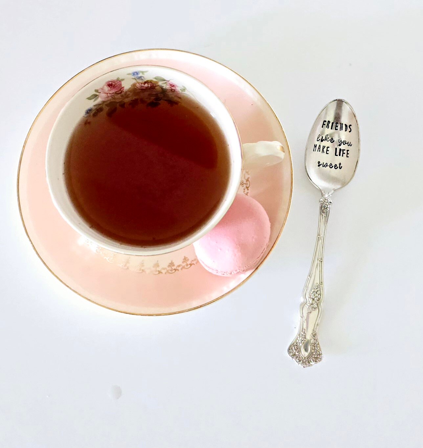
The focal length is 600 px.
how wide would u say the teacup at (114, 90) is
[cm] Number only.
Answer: 9.1
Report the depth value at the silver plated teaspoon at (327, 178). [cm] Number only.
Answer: 33.4
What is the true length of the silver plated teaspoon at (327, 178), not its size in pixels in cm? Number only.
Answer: 15.1
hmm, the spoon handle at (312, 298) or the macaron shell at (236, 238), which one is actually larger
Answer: spoon handle
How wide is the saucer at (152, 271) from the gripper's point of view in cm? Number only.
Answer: 14.5
